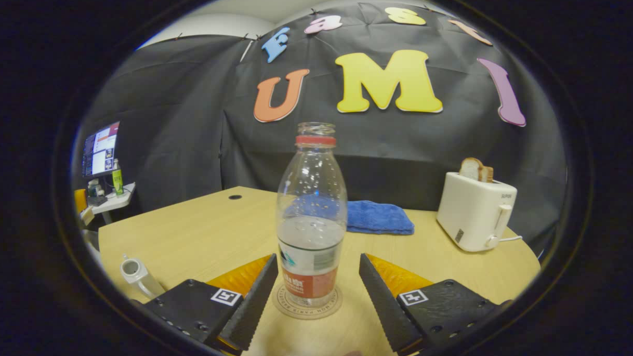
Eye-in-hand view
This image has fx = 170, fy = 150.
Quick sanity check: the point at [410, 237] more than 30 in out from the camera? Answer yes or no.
no

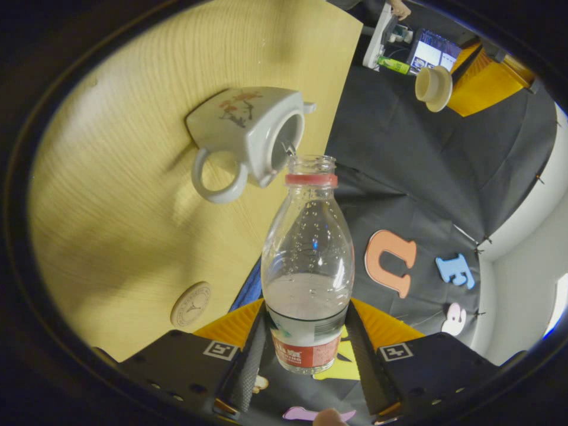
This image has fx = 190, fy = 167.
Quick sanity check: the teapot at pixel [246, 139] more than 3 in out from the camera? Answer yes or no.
yes

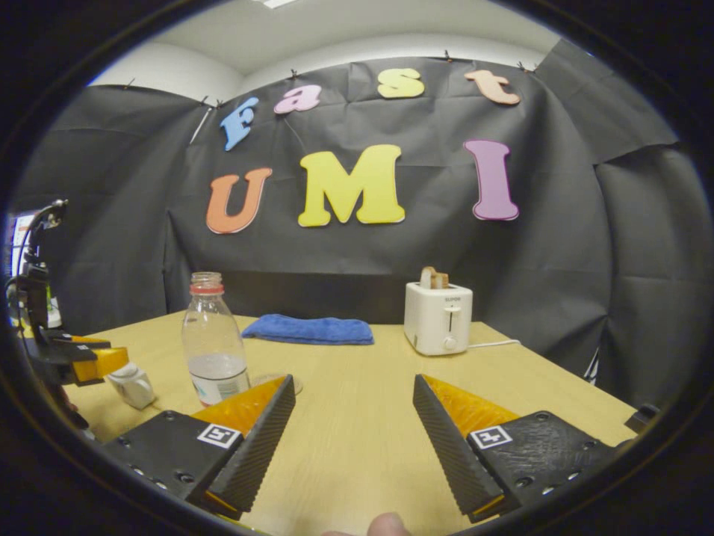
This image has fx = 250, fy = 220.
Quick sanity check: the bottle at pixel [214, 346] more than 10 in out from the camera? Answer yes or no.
no

